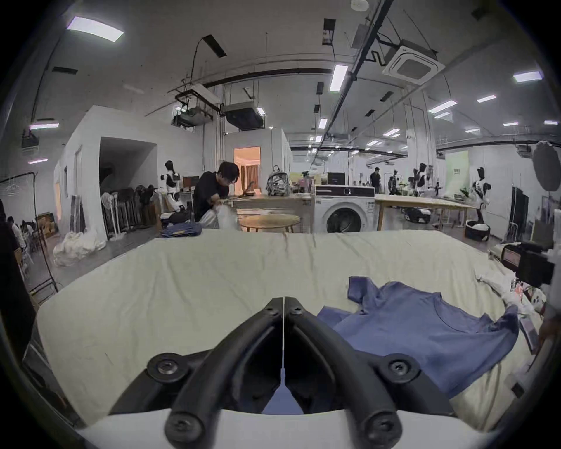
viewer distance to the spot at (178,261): 0.600 m
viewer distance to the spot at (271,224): 1.782 m
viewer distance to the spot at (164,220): 3.212 m
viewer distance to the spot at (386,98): 5.434 m
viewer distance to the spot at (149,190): 3.447 m
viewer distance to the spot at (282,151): 6.312 m
